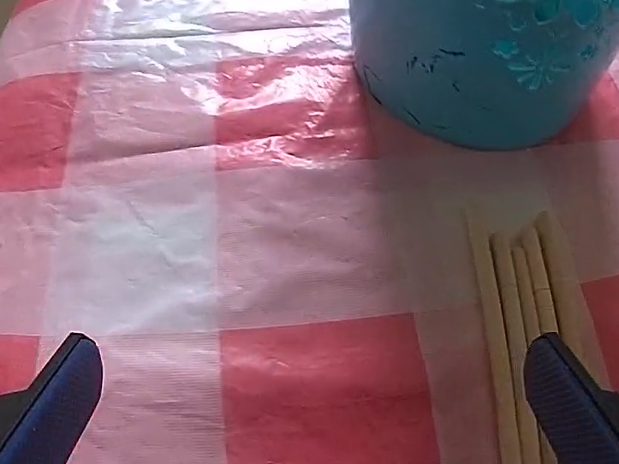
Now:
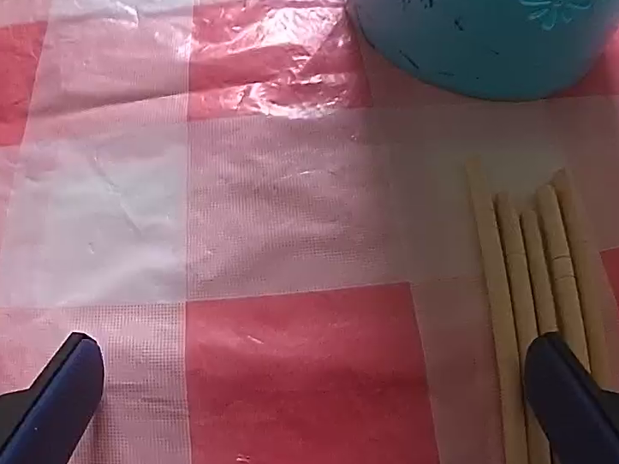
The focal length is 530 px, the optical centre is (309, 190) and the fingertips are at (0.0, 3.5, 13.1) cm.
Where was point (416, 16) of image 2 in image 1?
[418, 79]
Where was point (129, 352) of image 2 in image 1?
[170, 374]
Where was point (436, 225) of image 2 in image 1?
[436, 262]
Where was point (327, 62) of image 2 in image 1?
[339, 117]
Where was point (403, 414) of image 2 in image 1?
[410, 425]
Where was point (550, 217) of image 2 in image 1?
[533, 254]
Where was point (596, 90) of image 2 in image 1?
[580, 137]
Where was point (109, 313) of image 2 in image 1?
[151, 340]
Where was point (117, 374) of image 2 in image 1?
[159, 394]
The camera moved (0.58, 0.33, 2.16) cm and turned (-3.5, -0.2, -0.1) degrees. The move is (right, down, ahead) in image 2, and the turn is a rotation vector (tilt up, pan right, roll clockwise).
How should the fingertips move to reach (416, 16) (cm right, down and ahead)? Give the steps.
In image 1: (418, 79)
Lens distortion: too large to triangulate
Depth by eye ≈ 14.4 cm
Right of the camera ≈ 3.1 cm
Down from the camera ≈ -5.0 cm
Offset = (right, down, depth) - fingertips = (3.1, -5.0, 14.4) - (0.0, 3.5, 13.1) = (3.1, -8.5, 1.3) cm
Would closing now pinch that exact spot? no
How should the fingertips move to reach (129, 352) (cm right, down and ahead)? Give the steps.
In image 1: (170, 374)
Lens distortion: too large to triangulate
Depth by eye ≈ 12.2 cm
Right of the camera ≈ -4.5 cm
Down from the camera ≈ 4.0 cm
Offset = (right, down, depth) - fingertips = (-4.5, 4.0, 12.2) - (0.0, 3.5, 13.1) = (-4.5, 0.5, -0.9) cm
Would closing now pinch that exact spot? maybe
